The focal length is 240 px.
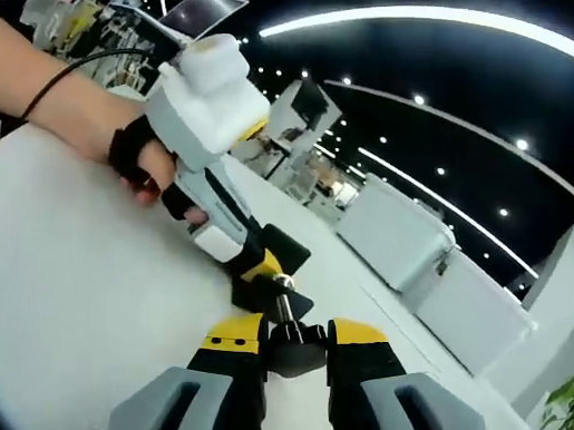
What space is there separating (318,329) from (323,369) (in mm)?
86

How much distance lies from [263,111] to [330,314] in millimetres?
230

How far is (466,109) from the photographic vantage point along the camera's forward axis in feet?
7.001

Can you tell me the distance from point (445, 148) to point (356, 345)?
4306mm

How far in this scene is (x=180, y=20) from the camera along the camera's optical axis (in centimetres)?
51.1

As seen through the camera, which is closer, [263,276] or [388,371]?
[388,371]

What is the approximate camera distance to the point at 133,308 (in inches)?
3.58

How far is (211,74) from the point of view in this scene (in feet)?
0.337

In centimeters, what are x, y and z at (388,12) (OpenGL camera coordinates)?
(86.5, 177.2, -133.5)

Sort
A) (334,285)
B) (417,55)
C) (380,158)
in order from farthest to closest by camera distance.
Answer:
1. (380,158)
2. (417,55)
3. (334,285)

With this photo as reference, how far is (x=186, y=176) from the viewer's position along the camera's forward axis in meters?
0.133

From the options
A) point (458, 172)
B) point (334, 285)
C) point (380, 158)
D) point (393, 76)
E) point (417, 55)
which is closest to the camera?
point (334, 285)

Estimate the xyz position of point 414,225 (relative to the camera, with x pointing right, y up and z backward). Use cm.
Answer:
(42.6, -3.9, -70.9)

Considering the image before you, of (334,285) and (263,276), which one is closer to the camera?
(263,276)

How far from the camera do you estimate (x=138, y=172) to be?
140 millimetres

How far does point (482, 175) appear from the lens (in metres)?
2.878

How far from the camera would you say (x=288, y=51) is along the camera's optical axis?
382.1cm

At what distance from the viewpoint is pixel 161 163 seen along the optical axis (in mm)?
129

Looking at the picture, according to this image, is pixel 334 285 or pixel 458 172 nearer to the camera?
pixel 334 285

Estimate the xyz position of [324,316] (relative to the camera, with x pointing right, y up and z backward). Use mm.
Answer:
(41, -114, -243)

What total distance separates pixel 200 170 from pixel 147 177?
0.183 ft

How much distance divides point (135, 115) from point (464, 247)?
5399 mm

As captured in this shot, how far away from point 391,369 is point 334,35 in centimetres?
383.2
